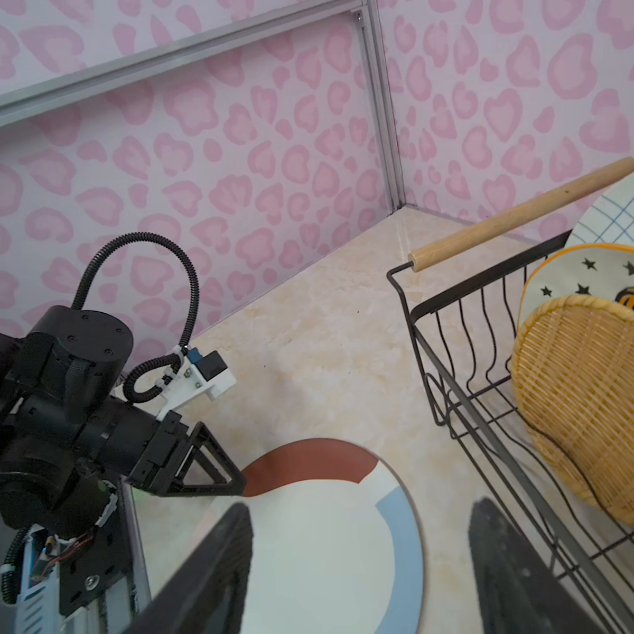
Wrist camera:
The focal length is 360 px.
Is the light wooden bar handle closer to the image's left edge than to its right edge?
No

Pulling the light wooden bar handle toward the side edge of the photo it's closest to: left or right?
Right

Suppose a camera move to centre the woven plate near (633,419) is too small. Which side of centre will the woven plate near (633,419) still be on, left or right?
Right

